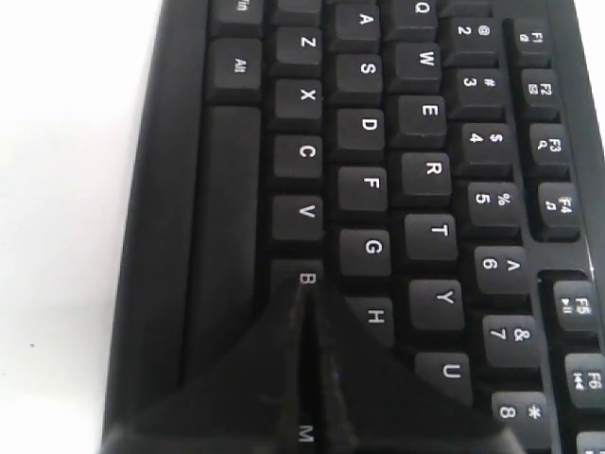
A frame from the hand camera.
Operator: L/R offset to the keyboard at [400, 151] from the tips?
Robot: 2.9cm right.
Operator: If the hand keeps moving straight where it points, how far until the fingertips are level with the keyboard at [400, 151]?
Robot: 3.8cm.
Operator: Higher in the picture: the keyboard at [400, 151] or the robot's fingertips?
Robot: The keyboard at [400, 151].
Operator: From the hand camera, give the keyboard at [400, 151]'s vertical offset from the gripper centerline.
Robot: 4.0cm up.
